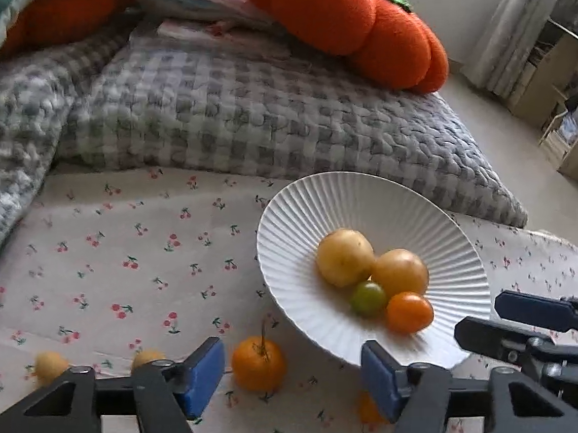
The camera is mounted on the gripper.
Question: Can you tell me if the green tomato @ (369, 299) is too wide for a gripper that opens to 1 centimeter? Write 1 for yes and 0 for no.
Answer: 1

Question: Is the white ribbed plate @ (395, 217) to the left or right of the cherry-print cloth @ (116, 264) in the image?
Answer: right

Question: Where is the white ribbed plate @ (395, 217) vertically in the frame compared to the green tomato @ (369, 299), up or down?
Answer: up

Question: Toward the cherry-print cloth @ (116, 264): must the green tomato @ (369, 299) shift left or right in the frame?
Answer: left

